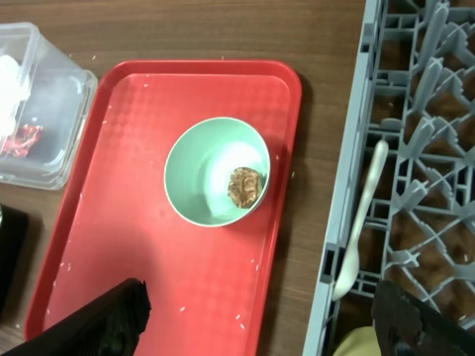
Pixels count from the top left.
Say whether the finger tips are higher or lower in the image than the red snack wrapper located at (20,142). lower
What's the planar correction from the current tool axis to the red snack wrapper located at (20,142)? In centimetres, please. left: 29.7; down: 5.4
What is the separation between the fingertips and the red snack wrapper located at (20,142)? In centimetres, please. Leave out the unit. 42.7
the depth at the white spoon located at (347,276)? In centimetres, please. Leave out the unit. 27.4
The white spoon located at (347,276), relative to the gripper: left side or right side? right
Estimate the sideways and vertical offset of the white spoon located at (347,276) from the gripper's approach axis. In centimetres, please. right: 7.6; down: 12.0
